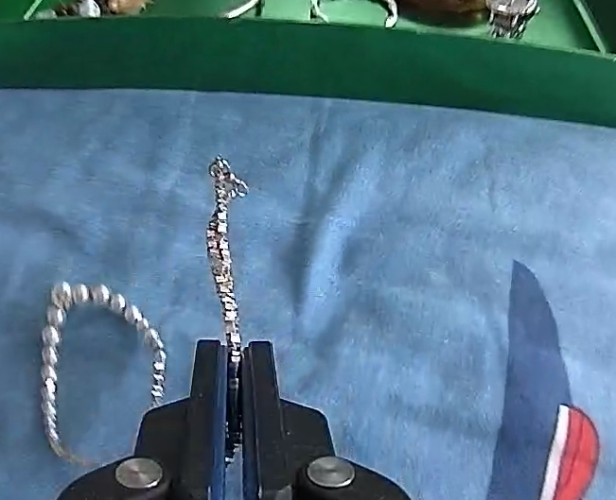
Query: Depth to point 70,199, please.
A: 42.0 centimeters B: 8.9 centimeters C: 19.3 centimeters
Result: C: 19.3 centimeters
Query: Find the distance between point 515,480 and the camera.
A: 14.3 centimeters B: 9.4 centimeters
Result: A: 14.3 centimeters
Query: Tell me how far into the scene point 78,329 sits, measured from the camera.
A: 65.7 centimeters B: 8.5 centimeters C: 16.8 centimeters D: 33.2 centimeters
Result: C: 16.8 centimeters
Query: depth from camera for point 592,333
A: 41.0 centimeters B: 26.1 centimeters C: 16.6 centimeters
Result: C: 16.6 centimeters
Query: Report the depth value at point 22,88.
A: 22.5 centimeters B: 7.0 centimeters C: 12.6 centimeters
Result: A: 22.5 centimeters
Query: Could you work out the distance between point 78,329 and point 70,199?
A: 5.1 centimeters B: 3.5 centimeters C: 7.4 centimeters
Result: A: 5.1 centimeters
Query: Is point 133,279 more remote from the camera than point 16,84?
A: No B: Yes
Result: A: No
